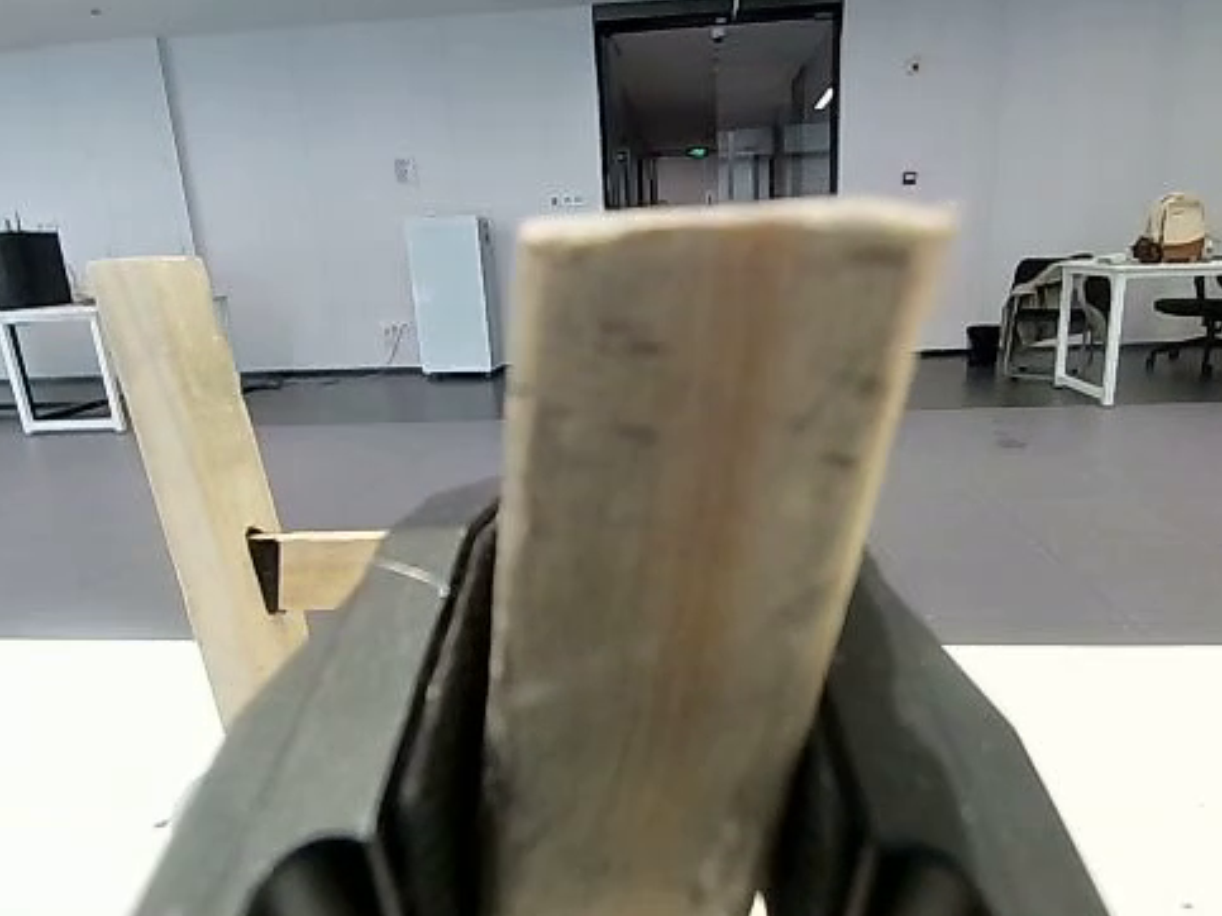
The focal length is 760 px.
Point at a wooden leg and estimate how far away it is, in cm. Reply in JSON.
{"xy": [714, 358], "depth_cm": 5.6}
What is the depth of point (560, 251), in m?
0.06
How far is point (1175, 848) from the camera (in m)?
0.27
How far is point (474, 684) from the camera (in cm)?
6.5
